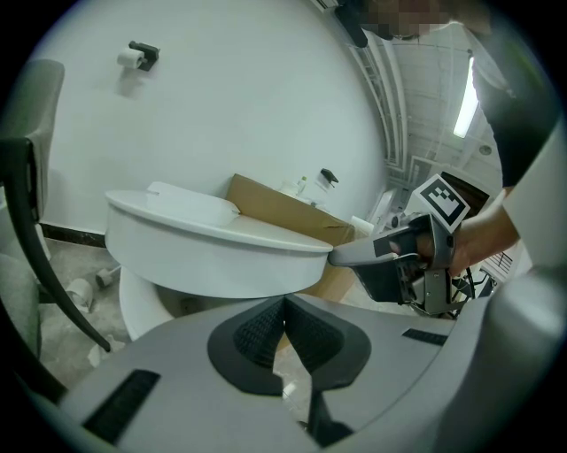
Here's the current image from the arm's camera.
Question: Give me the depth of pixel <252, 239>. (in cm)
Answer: About 8.5 cm.

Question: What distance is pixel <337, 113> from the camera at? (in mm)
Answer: About 1089 mm.

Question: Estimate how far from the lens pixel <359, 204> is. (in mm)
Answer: About 2513 mm.

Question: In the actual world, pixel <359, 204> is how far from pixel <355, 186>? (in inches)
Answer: About 24.9 in.

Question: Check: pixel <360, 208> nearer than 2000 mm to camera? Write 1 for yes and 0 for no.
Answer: 0

